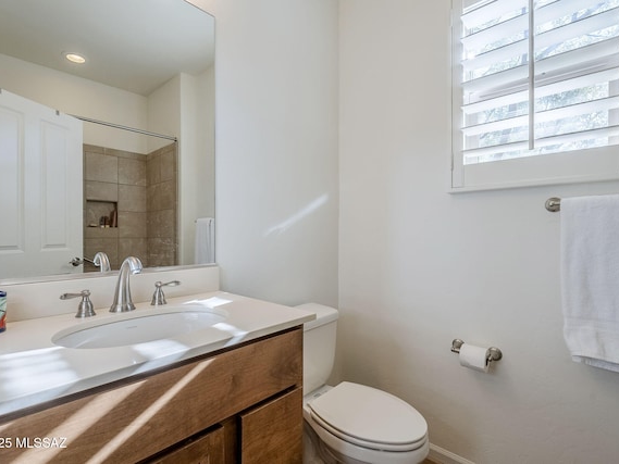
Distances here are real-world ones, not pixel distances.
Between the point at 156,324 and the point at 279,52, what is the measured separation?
1319 millimetres

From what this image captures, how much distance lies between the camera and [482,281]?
1.32 metres

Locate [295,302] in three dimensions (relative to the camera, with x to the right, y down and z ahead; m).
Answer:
(-0.07, 0.36, 1.62)

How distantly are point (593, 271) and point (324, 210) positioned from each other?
1170mm

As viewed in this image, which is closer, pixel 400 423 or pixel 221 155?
pixel 400 423

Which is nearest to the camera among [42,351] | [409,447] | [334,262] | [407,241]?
[42,351]

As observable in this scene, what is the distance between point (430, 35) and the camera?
4.78ft

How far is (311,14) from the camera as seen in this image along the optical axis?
1.69 meters

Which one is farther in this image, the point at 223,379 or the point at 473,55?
the point at 473,55

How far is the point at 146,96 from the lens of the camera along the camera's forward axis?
3.89ft

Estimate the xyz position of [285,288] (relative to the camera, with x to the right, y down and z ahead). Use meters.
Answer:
(-0.12, 0.28, 1.57)

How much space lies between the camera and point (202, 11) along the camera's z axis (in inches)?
50.2

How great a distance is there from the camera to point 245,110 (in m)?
1.40

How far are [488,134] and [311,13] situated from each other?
1.13 metres

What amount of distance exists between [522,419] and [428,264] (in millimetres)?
703

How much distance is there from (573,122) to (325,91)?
45.7 inches

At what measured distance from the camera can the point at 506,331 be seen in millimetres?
1258

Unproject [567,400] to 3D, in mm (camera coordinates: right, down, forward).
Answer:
(947, 619, 1127)

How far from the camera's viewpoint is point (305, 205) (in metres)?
1.66

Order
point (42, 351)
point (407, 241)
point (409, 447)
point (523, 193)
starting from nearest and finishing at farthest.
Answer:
point (42, 351)
point (409, 447)
point (523, 193)
point (407, 241)

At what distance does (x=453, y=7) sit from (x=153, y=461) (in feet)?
6.13

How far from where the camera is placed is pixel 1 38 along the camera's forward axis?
0.92 meters
